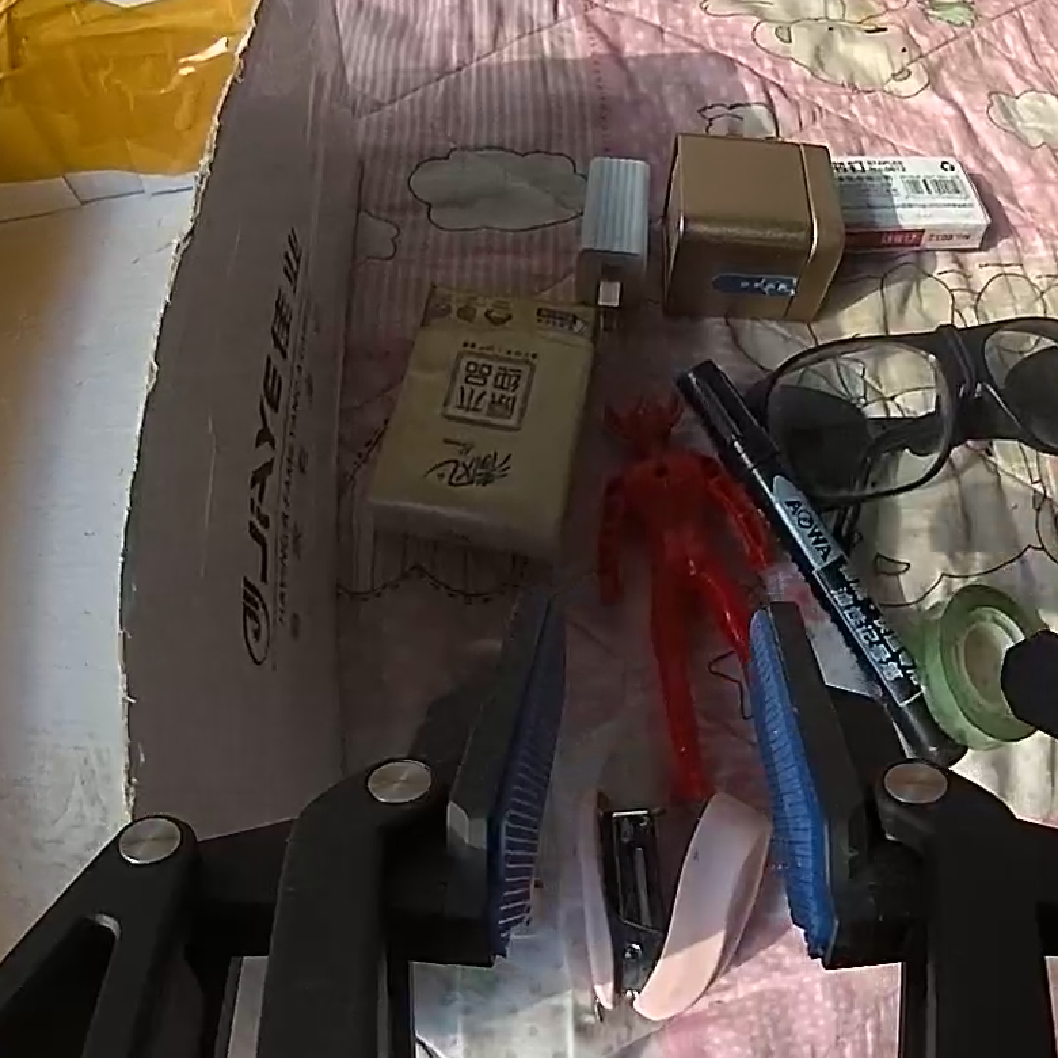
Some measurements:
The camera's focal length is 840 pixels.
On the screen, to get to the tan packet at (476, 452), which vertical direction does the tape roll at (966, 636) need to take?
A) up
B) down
A

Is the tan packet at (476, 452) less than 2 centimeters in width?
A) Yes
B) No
B

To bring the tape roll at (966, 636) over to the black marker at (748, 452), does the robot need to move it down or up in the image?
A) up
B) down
A

